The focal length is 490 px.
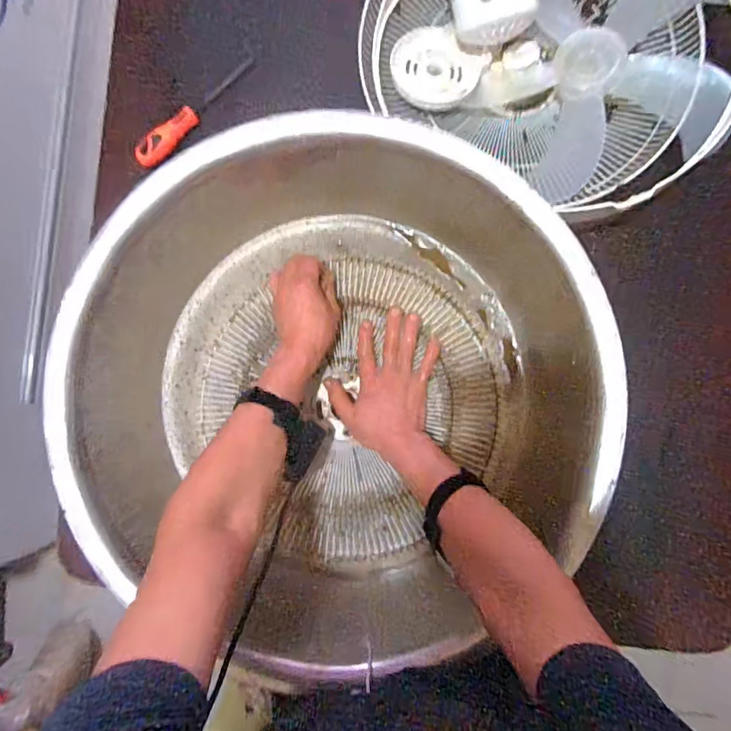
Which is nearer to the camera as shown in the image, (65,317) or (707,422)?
(65,317)

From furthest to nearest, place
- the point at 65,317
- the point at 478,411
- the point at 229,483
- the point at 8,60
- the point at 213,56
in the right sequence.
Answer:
the point at 8,60, the point at 213,56, the point at 478,411, the point at 65,317, the point at 229,483

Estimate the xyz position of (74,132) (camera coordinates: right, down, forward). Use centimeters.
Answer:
(-68.9, -55.2, 117.1)

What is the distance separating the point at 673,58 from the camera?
657 millimetres

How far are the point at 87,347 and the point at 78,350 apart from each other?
0.033 feet

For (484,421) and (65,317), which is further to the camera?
(484,421)

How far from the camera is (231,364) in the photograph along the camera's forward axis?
683 mm

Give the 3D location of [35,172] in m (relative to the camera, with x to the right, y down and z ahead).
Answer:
(-0.724, -0.423, 1.084)

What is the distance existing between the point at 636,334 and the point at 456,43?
514 millimetres

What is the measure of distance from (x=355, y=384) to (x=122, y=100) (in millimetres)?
551

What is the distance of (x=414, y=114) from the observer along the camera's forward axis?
678 millimetres

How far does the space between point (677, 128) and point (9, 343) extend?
4.226 feet

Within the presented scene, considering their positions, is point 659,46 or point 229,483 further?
point 659,46

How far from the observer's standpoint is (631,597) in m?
0.77

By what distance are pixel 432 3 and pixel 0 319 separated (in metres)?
1.03

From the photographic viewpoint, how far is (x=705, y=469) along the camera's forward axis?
27.79 inches

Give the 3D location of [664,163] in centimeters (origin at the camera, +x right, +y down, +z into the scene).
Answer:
(37.1, -25.1, 61.5)

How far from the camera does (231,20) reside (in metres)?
0.73

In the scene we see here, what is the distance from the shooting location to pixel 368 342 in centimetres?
64.0

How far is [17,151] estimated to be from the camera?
3.398ft

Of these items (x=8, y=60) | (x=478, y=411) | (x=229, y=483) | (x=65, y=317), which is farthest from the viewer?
(x=8, y=60)

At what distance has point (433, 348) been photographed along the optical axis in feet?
2.07

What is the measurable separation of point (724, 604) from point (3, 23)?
5.177 feet
